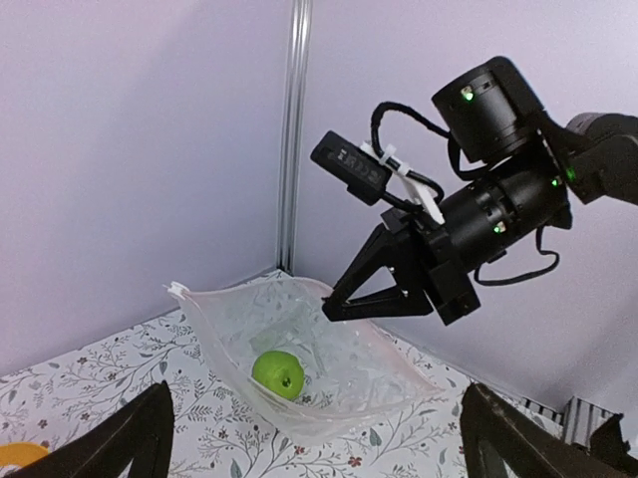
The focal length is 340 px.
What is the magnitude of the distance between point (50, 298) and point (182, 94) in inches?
16.45

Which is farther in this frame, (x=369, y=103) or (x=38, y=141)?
(x=369, y=103)

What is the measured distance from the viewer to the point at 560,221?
213mm

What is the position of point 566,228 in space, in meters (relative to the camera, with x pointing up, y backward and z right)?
(0.005, -0.215, 0.194)

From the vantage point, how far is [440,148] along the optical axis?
540mm

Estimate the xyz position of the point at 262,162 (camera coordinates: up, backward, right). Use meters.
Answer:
(0.156, -0.717, -0.116)

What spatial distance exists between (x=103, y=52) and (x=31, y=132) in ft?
0.526

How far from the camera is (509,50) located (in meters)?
0.414

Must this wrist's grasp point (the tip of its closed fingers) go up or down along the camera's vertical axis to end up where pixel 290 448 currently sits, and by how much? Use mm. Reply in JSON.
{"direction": "down", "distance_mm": 234}

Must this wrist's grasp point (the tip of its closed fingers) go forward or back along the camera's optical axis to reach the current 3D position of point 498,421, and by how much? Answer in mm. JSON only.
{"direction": "back", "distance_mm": 24}

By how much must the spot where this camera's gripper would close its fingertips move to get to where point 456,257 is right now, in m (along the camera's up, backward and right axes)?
(0.038, -0.106, 0.087)

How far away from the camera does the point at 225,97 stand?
1.939 feet

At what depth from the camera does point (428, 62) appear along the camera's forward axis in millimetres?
508

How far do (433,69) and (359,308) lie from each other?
0.453m

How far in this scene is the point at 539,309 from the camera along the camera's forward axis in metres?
0.478

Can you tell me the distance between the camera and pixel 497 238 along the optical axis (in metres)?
0.214

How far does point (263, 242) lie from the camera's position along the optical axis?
0.799 m

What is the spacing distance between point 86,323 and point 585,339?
2.862 ft

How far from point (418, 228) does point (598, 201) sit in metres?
0.382

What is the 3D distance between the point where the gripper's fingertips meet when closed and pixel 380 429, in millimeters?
415

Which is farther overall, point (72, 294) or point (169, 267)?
point (169, 267)

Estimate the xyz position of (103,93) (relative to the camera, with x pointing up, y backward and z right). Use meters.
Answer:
(0.217, -0.418, -0.325)

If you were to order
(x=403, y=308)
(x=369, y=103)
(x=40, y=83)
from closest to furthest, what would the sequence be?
1. (x=403, y=308)
2. (x=40, y=83)
3. (x=369, y=103)

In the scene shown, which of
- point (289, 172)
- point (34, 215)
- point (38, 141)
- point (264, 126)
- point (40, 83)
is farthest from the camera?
point (289, 172)

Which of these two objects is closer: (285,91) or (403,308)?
(403,308)

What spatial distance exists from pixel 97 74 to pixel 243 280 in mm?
543

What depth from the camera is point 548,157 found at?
0.200 meters
